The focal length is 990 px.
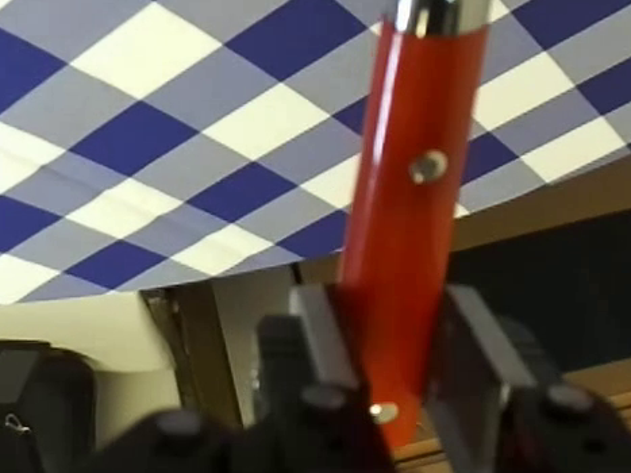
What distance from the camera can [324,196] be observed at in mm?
520

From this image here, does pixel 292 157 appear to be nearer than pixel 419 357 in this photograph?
No

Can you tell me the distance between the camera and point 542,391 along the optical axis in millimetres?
135

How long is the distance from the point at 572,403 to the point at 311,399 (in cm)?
3.4

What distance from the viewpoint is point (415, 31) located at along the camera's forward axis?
0.132m

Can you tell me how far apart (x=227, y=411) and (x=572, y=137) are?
1.662ft

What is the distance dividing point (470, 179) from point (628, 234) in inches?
22.47

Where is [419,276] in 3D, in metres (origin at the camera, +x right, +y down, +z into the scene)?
(0.015, 0.006, 0.153)

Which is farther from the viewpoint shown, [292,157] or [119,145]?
[292,157]

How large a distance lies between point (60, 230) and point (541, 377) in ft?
1.242

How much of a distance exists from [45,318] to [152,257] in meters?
0.559

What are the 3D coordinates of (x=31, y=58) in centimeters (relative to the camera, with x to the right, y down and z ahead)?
(-10.7, -6.7, 36.4)

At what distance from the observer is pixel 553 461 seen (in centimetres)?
11.9

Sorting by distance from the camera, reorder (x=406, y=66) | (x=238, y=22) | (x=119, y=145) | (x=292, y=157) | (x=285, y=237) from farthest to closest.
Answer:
1. (x=285, y=237)
2. (x=292, y=157)
3. (x=119, y=145)
4. (x=238, y=22)
5. (x=406, y=66)

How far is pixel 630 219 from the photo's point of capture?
1.070 metres

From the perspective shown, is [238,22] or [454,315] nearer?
[454,315]

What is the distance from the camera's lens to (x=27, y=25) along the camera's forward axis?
13.66 inches

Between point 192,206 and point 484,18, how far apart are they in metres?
0.371

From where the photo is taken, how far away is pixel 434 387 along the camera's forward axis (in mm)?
158

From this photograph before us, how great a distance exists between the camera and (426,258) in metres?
0.151

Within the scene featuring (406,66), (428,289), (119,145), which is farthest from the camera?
(119,145)

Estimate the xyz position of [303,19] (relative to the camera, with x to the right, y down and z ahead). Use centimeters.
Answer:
(-0.5, -8.4, 38.5)

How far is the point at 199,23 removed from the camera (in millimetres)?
372
